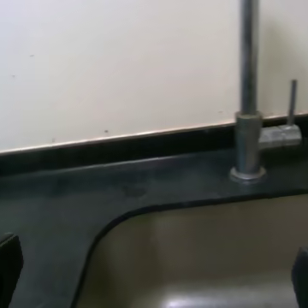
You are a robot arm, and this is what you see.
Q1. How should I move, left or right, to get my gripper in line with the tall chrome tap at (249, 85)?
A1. right

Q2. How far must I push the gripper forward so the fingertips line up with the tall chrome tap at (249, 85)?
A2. 29.3 centimetres

